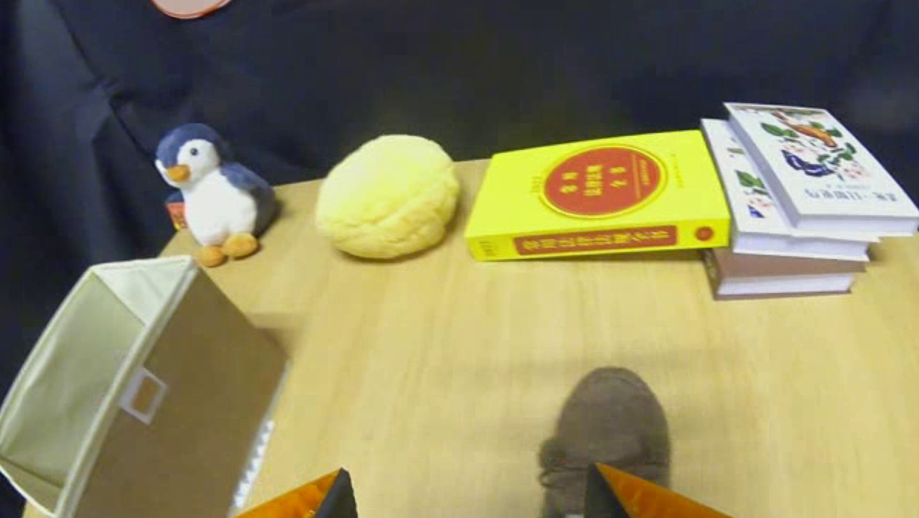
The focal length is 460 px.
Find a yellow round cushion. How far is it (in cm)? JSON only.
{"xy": [389, 196], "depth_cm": 45.7}
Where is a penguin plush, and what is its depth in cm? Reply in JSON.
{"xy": [212, 191], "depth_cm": 55.8}
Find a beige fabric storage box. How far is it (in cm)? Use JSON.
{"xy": [133, 413], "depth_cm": 25.3}
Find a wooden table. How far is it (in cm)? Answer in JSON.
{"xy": [424, 357], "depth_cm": 41.8}
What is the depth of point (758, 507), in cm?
24.0
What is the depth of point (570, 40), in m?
0.514
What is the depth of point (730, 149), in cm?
42.2
